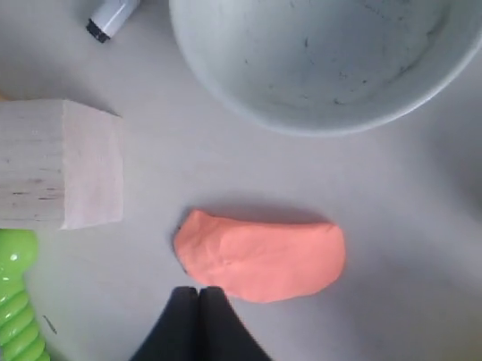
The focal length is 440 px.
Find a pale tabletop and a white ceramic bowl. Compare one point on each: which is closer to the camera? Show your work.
Pale tabletop: at (150, 164), depth ~ 25.6 cm
White ceramic bowl: at (303, 107), depth ~ 20.9 cm
Comparison: 20.9 < 25.6
Answer: white ceramic bowl
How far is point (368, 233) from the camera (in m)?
0.224
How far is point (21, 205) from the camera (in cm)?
21.2
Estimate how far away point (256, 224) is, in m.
0.231
